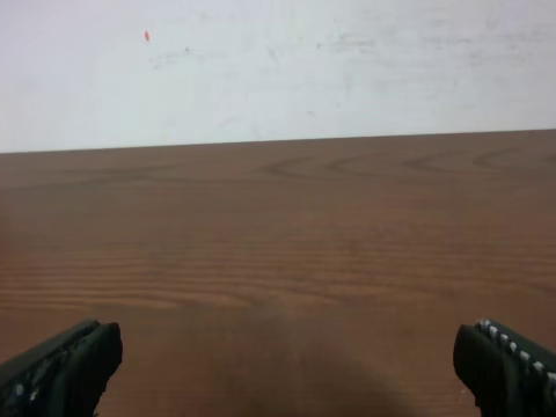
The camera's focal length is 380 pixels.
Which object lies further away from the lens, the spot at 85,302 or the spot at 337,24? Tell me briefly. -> The spot at 337,24 is more distant.
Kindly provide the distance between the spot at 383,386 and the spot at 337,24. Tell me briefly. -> Somewhere around 46.3 cm.
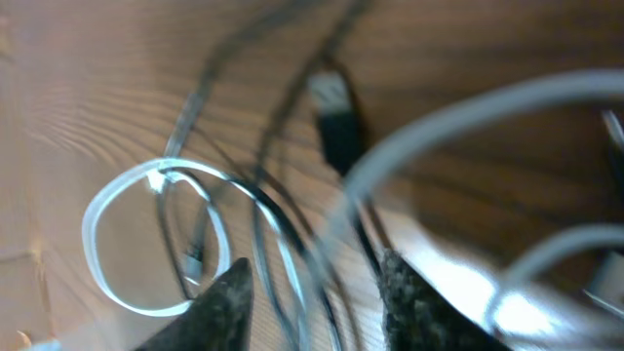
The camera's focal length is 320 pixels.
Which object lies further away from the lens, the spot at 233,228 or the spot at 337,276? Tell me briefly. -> The spot at 233,228 is more distant.
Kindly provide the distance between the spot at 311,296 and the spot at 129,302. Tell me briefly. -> Somewhere around 26.9 cm.
